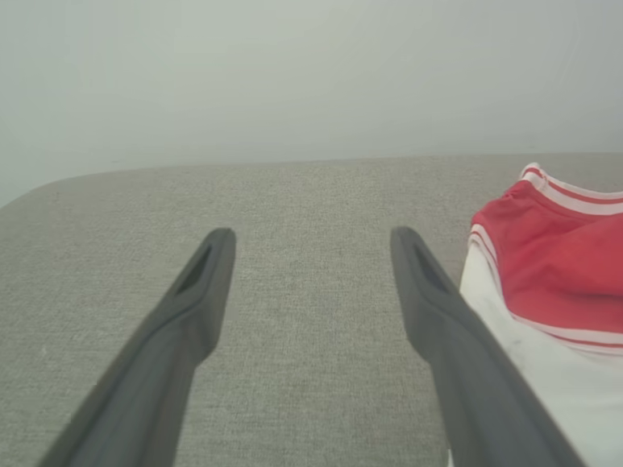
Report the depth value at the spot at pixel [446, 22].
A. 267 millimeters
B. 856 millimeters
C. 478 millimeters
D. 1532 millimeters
C. 478 millimeters
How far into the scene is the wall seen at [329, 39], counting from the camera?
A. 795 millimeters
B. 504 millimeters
B. 504 millimeters
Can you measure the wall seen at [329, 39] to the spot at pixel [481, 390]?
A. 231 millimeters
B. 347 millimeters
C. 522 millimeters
C. 522 millimeters
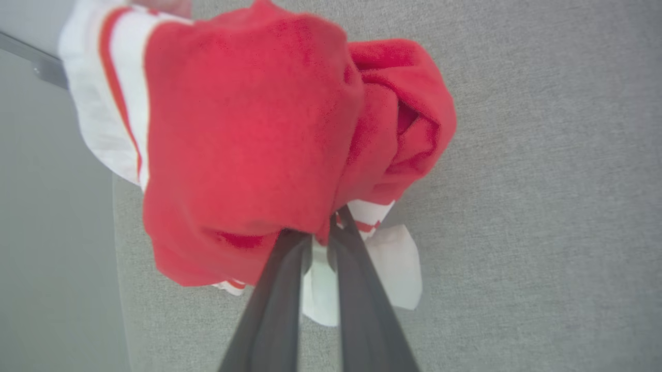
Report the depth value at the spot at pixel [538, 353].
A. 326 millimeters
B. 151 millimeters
B. 151 millimeters
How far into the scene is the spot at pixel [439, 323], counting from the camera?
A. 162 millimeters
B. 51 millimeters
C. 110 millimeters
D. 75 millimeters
A. 162 millimeters
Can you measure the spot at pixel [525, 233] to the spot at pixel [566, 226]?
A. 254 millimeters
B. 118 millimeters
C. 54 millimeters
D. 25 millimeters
D. 25 millimeters
